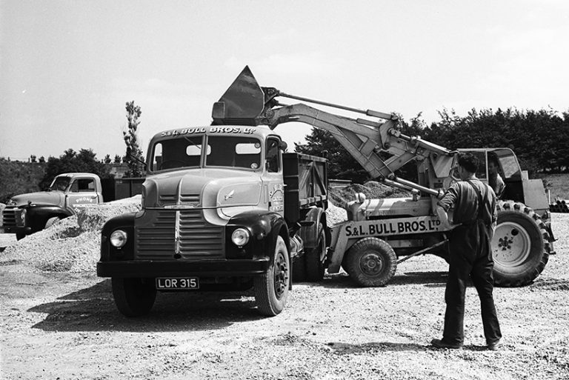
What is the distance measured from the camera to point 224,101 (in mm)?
11922

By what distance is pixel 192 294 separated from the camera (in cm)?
1073

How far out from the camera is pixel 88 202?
20672 mm

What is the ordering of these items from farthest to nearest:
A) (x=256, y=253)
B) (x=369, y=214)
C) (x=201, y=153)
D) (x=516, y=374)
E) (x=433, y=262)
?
(x=433, y=262)
(x=369, y=214)
(x=201, y=153)
(x=256, y=253)
(x=516, y=374)

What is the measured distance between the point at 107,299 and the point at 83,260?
4.64 m

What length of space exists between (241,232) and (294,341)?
1.72 meters

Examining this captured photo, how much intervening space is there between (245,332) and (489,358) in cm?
274

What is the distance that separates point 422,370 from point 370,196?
2673cm

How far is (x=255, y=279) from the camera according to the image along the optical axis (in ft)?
26.8

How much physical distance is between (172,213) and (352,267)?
3.92 metres

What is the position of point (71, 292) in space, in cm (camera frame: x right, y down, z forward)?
(-369, 177, 1113)

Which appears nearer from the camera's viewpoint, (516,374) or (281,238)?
(516,374)

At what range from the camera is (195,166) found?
934 centimetres

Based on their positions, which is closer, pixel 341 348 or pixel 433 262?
pixel 341 348

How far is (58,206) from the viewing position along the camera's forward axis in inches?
794

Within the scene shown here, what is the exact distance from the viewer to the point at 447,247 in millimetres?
11320

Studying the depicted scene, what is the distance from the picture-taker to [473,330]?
7.37m

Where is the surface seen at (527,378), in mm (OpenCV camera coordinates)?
(2066, 1609, 5473)

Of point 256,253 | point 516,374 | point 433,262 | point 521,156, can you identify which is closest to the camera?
point 516,374

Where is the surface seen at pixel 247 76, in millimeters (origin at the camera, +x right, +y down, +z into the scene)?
(-700, -2122, 12031)

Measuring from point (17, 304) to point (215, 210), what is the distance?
3.84 meters

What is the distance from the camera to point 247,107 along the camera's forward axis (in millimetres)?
12047

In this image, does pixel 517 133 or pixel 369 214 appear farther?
pixel 517 133
